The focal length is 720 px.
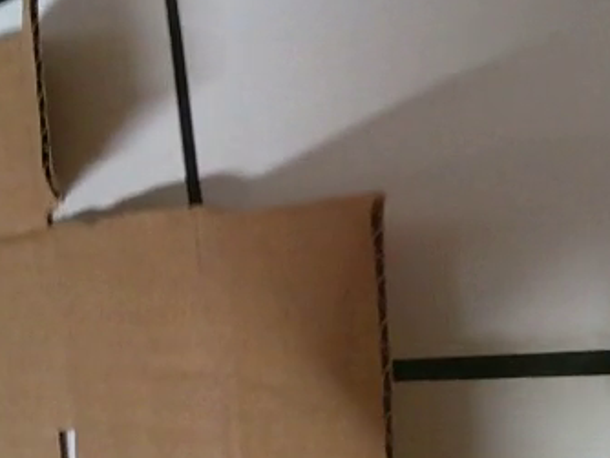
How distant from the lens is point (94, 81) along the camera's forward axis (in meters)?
0.17

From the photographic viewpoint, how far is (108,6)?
0.17 meters

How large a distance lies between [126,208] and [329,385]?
0.06m

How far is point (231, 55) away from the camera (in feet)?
0.49

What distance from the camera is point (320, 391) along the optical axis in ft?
0.45

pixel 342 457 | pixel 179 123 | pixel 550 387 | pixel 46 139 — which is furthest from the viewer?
pixel 46 139

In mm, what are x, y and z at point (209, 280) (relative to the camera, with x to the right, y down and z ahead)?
(-20, 11, 152)

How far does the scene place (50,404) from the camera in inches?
7.15

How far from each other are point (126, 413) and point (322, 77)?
0.09m

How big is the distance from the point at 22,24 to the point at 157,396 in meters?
0.10

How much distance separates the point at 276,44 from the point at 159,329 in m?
0.07

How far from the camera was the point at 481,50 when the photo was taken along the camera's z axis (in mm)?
120

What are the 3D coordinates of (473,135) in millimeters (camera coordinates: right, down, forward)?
(28, -16, 121)

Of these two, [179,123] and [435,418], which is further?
[179,123]

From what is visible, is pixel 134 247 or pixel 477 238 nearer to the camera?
pixel 477 238

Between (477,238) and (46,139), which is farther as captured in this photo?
(46,139)

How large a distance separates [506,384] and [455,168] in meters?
0.04

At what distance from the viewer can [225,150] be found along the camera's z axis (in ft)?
0.49

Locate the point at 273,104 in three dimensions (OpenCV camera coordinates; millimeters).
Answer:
(-6, -24, 143)

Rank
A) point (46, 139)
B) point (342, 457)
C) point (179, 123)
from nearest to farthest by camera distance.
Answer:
point (342, 457) < point (179, 123) < point (46, 139)

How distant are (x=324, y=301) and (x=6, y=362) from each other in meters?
0.10

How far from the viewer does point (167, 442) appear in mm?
160

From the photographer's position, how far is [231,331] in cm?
14.9
